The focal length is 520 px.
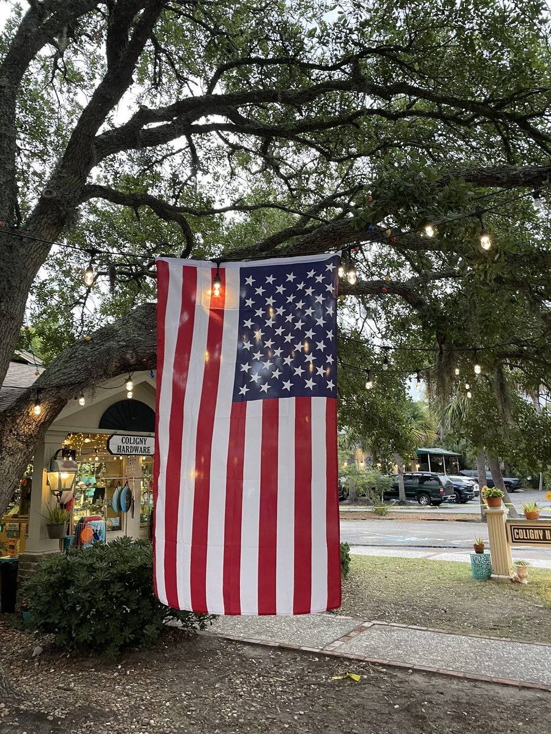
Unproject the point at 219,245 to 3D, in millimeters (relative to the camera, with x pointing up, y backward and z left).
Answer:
(2465, -10633, 1136)

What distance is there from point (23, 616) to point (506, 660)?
6612 millimetres

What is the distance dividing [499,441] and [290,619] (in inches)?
174

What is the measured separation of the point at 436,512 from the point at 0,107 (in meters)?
24.7

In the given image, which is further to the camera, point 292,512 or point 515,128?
point 515,128

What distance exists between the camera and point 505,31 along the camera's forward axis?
613cm

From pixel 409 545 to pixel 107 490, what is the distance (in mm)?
9185

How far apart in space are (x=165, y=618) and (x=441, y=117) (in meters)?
7.04

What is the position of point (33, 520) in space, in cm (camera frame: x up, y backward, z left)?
(-255, -871, 401)

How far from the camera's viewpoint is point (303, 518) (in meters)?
3.48

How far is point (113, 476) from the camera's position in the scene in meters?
10.6

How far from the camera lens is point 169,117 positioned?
6.54 metres

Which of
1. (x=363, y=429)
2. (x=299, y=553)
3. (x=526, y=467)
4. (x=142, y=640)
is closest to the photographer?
(x=299, y=553)

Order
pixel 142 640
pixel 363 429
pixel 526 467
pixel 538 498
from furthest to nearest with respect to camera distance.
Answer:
pixel 538 498 > pixel 363 429 > pixel 526 467 > pixel 142 640

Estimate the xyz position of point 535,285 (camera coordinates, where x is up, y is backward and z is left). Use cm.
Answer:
(97, -624, -309)

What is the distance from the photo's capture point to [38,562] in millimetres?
8359

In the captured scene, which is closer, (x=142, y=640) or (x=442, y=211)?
(x=442, y=211)

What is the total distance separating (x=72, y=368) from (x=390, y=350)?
20.0ft

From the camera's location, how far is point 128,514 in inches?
423

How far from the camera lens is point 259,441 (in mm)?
3545

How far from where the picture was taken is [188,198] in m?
9.84

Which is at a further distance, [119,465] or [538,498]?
[538,498]

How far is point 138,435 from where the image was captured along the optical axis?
10406 mm
